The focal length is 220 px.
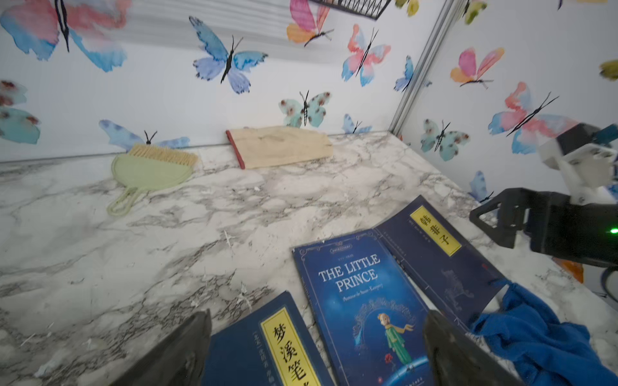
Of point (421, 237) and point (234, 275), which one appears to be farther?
point (421, 237)

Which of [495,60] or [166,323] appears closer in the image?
[166,323]

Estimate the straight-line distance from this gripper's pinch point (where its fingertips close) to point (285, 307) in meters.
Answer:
0.171

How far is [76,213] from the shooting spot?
293 millimetres

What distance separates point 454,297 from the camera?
0.324m

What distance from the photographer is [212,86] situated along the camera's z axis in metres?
0.437

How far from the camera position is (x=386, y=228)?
0.394 m

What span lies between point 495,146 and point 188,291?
71.8cm

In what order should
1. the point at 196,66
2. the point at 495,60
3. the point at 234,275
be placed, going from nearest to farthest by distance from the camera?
the point at 234,275, the point at 196,66, the point at 495,60

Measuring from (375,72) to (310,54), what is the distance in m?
0.211

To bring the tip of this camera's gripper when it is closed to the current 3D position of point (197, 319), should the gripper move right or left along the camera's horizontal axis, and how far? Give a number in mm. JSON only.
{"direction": "left", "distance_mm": 47}

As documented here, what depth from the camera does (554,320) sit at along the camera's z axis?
11.78 inches

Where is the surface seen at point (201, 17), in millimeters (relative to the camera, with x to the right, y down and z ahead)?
(-183, -280, 365)

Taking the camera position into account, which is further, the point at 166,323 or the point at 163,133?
the point at 163,133

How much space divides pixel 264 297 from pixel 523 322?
348mm

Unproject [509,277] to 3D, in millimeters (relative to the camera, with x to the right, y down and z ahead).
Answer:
(362, 140, 395)

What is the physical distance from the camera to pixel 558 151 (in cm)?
24.7

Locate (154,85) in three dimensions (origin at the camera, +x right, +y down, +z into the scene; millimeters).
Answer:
(-284, -187, 392)

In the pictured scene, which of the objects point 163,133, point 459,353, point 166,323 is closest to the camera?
point 459,353

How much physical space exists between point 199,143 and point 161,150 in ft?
0.307

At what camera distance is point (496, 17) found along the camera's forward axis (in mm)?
515

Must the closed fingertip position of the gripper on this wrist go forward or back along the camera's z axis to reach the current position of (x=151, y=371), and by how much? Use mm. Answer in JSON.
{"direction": "back", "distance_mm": 31}

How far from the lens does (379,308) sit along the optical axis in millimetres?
286

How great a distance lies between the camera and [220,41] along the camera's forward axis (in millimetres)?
397

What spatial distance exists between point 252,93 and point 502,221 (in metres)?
0.482

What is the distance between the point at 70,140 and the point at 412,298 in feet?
2.015

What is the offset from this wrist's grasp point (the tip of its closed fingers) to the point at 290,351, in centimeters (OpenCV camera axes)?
(-2.1, 10.1, 13.0)
